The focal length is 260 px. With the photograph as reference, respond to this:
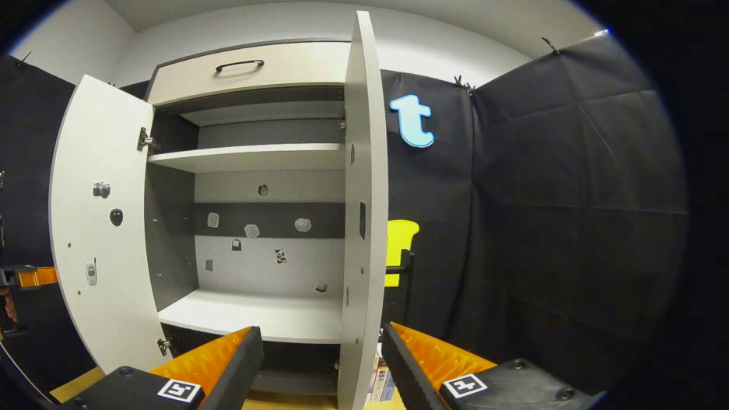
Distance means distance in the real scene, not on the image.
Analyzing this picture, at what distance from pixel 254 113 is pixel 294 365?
76.0cm

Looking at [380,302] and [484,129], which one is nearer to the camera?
[380,302]

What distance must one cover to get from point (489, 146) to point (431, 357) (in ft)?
3.34

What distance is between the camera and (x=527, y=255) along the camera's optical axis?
69.4 centimetres

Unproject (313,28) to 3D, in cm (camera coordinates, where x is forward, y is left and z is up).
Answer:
(98.6, 20.7, 106.7)

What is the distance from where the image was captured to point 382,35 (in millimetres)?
1001

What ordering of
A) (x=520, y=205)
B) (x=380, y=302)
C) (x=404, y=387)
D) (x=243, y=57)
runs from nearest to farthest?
1. (x=404, y=387)
2. (x=380, y=302)
3. (x=243, y=57)
4. (x=520, y=205)

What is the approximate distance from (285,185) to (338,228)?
209 millimetres

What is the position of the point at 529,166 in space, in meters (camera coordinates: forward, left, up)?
(0.718, -0.579, 0.156)

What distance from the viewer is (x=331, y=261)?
27.78 inches

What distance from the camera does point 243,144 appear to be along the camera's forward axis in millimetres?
636

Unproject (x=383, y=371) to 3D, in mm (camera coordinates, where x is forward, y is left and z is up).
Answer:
(486, -69, -459)

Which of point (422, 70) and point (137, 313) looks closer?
point (137, 313)

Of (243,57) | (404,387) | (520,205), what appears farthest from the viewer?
(520,205)

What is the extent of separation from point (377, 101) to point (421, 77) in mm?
1004

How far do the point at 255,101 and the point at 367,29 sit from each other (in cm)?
35.1

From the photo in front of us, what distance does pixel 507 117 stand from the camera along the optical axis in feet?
2.65

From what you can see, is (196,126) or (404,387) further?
(196,126)

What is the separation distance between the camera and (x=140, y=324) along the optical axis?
286 mm

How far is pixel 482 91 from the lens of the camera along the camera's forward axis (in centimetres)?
93.3

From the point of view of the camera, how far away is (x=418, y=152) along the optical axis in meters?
0.95

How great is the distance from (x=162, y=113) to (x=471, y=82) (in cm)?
131.1

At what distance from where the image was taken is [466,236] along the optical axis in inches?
39.04
